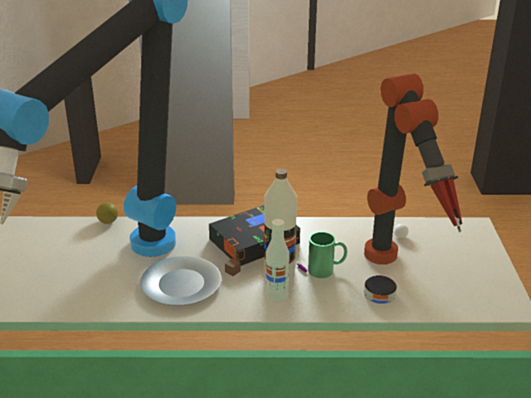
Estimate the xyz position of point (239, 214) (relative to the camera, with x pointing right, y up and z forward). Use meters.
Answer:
(-0.079, -0.046, 2.176)

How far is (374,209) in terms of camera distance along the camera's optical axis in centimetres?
198.6

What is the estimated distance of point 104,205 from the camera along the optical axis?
7.215 feet

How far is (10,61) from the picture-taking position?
3.769 m

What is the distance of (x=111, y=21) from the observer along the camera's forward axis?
1742mm

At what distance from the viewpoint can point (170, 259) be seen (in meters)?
2.047

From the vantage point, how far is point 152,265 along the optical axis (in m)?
2.018

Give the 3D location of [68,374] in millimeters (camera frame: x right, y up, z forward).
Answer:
(-406, -361, 1489)

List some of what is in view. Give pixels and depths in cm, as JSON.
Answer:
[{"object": "bottle", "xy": [277, 264], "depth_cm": 184.8}, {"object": "can", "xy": [380, 289], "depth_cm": 189.9}]

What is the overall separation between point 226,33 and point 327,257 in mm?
1491

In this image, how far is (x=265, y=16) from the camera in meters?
4.720

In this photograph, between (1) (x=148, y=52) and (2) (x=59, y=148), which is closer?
(1) (x=148, y=52)

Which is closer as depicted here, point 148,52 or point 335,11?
point 148,52

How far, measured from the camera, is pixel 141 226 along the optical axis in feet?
6.786

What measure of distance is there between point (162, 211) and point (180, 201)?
153.5 cm

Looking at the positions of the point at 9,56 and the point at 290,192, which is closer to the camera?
the point at 290,192

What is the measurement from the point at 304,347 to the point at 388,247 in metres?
0.798

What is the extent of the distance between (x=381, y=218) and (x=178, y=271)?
581 millimetres
